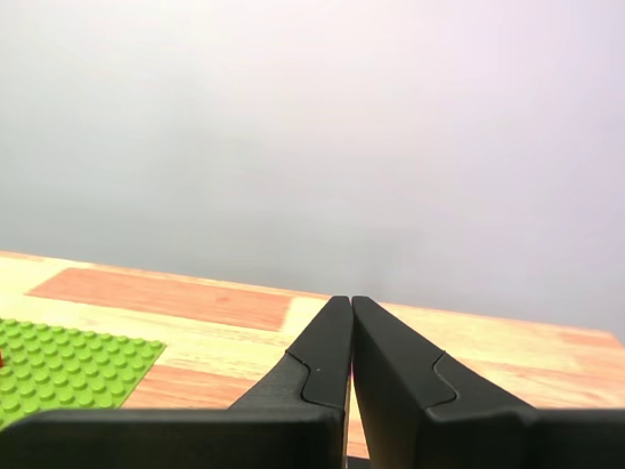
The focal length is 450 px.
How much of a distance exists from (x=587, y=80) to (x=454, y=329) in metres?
0.66

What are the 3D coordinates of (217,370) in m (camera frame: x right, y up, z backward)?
(-0.083, -0.118, -0.392)

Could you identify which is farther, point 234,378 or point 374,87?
point 374,87

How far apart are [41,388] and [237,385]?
6.01 inches

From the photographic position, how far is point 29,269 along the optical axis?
21.19 inches

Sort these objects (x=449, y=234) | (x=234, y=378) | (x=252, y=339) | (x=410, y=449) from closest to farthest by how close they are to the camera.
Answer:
(x=410, y=449), (x=234, y=378), (x=252, y=339), (x=449, y=234)

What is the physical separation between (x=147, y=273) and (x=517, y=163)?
75.4cm

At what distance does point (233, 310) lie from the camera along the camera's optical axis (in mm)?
487

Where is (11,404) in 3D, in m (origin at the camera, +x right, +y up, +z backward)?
(-0.220, -0.125, -0.327)

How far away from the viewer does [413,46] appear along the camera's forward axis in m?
0.88

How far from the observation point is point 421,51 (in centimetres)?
88.3

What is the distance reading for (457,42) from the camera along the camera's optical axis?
0.87 m

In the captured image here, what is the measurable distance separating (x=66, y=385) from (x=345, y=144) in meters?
0.74

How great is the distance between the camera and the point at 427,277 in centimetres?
104.8

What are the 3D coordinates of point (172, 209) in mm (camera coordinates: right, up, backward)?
(-334, 60, -1080)

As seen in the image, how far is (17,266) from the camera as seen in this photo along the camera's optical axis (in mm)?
546

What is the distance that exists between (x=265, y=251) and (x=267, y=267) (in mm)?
42

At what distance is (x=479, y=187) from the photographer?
37.65 inches

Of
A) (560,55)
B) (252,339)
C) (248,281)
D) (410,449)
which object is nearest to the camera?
(410,449)

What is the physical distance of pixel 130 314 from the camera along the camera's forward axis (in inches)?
18.30

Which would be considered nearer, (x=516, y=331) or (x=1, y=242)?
(x=516, y=331)

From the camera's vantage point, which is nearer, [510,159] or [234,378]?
[234,378]

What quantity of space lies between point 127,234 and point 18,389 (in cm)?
81.3
